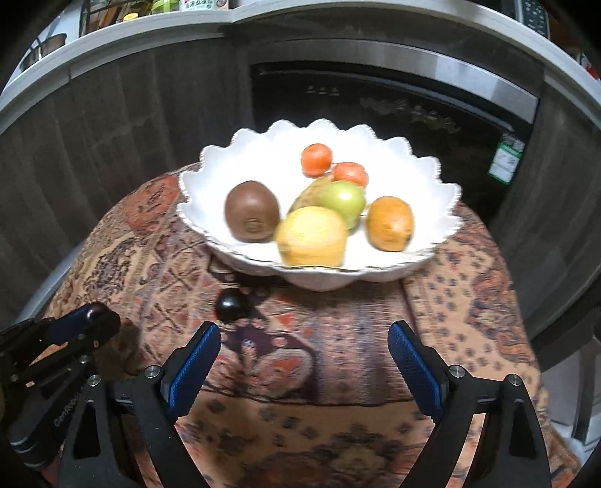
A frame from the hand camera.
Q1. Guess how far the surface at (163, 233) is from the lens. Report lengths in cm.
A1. 24.5 cm

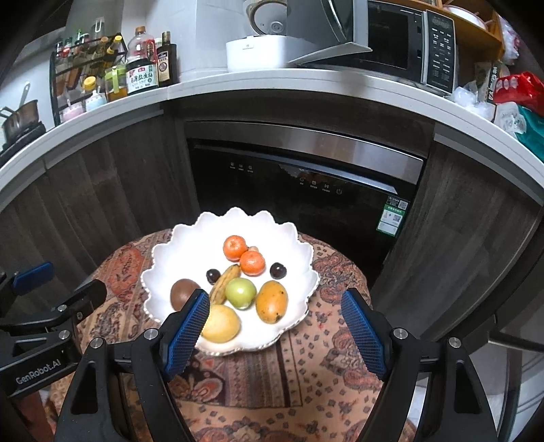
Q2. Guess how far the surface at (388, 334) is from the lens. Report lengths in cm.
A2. 7.3 cm

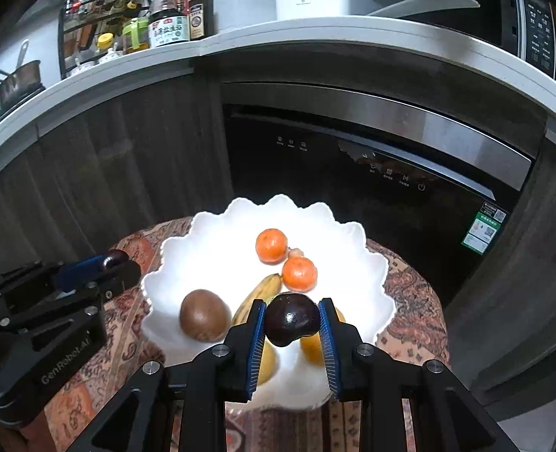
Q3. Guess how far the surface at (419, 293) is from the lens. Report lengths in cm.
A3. 28.4 cm

